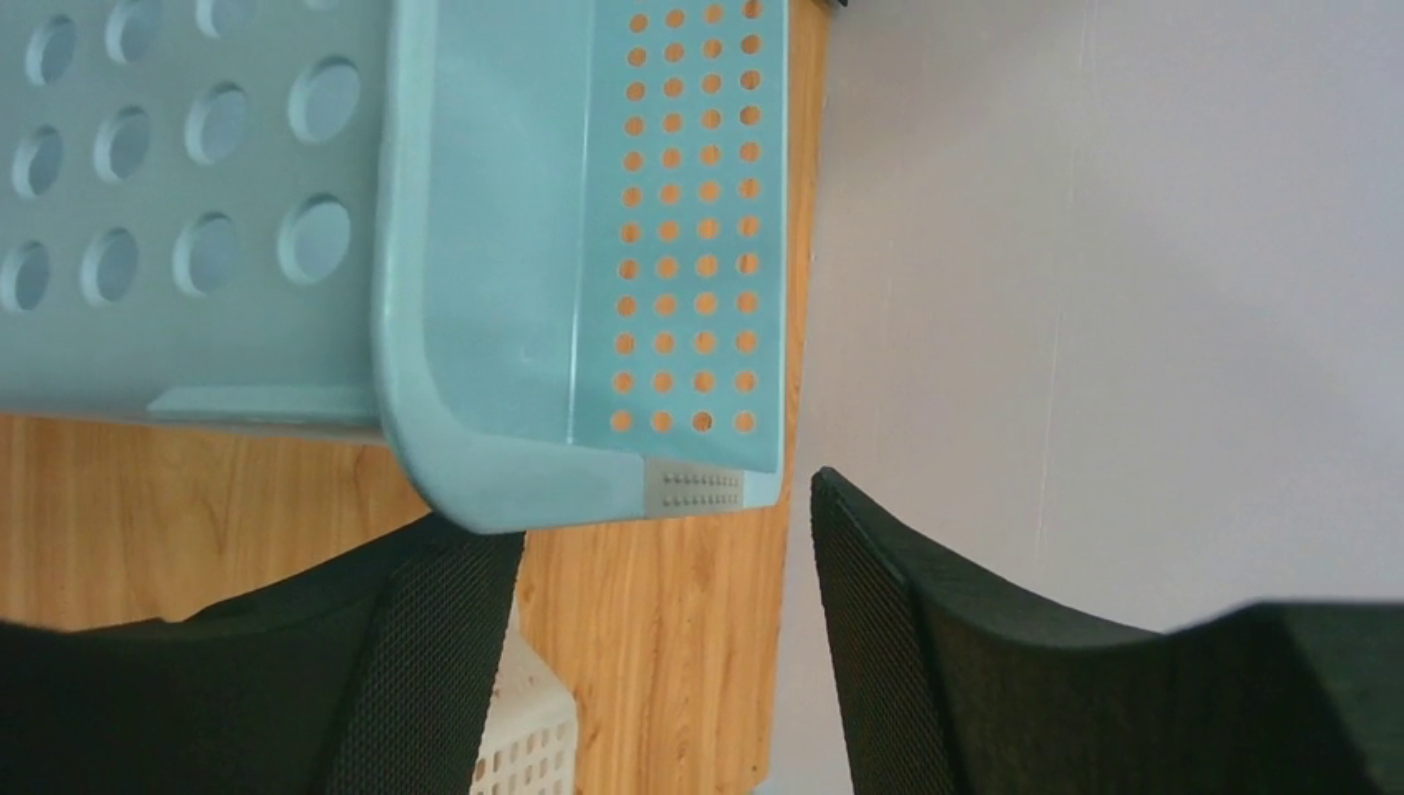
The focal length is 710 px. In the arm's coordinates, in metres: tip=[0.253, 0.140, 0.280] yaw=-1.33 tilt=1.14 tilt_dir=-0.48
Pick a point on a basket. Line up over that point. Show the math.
Basket: pixel (543, 307)
Spot straight below the gripper: (174, 399)
Offset right in the picture: about 0.063 m
Offset up in the picture: about 0.038 m
Picture right, in the arm's axes = (cos(yaw), sin(yaw)) = (cos(-1.33), sin(-1.33)) = (0.238, -0.971)
Picture up, in the arm's axes = (-sin(yaw), cos(yaw)) = (0.971, 0.238)
Move = offset right * picture right + offset up * picture up = 0.063 * (0.238, -0.971) + 0.038 * (0.971, 0.238) = (0.052, -0.052) m
Target = tip + move = (0.253, 0.140) + (0.052, -0.052) = (0.305, 0.088) m
Distance to move = sqrt(0.052^2 + (-0.052)^2) = 0.074 m
Lined up to begin with (within 0.02 m)? 0.074 >= 0.02, so no
